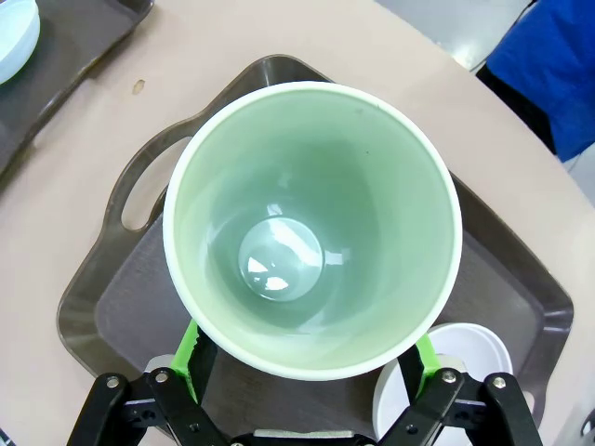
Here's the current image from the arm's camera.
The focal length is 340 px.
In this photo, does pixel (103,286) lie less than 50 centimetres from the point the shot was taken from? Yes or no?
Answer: yes
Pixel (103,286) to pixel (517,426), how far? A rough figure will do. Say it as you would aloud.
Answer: twenty-six centimetres
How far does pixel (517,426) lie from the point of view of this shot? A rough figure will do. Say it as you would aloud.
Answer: seven centimetres
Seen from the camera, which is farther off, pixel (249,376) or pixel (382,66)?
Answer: pixel (382,66)
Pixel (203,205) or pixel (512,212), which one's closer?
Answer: pixel (203,205)
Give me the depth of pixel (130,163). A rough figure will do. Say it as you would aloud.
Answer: twenty-one centimetres
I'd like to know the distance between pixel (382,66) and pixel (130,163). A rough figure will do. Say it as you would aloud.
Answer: twenty-four centimetres
